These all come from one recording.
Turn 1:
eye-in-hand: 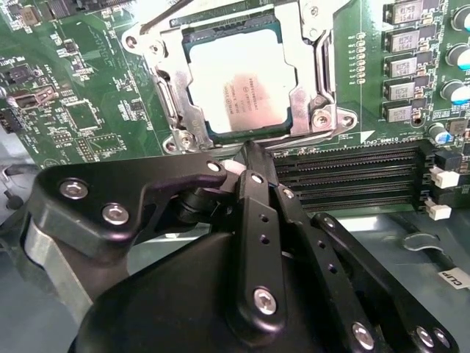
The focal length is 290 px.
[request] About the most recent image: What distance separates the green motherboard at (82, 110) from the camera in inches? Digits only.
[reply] 6.4
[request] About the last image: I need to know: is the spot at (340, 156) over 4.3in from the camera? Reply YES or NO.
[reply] YES
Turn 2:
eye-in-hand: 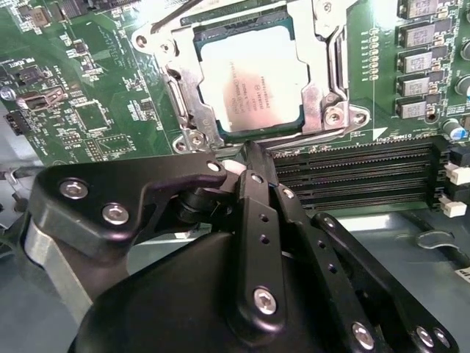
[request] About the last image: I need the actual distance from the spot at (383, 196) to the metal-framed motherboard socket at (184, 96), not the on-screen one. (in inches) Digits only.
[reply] 4.7
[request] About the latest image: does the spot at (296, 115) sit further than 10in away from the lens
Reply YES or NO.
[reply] NO
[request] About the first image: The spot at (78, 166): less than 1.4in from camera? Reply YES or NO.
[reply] NO
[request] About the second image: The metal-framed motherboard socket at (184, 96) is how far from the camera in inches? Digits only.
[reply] 5.6
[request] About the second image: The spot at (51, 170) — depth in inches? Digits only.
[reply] 2.8
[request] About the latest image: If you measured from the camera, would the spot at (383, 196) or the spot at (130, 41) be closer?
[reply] spot at (130, 41)
